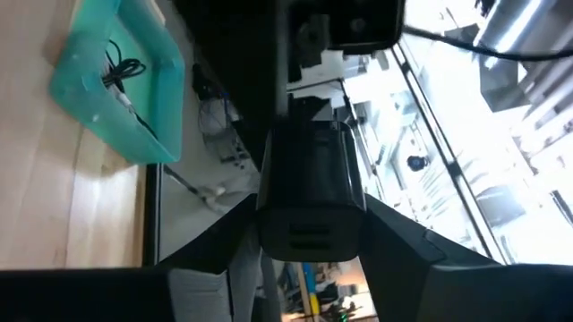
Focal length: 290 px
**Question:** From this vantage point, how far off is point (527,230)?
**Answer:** It's roughly 2.47m from the lens.

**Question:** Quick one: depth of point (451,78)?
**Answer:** That's 3.04m.

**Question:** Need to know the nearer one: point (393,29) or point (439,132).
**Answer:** Point (393,29) sits closer.

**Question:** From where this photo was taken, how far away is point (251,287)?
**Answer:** About 0.08m.

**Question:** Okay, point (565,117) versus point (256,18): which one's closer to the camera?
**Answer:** Point (256,18) is closest.

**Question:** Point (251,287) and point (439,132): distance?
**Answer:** I get 3.60m.

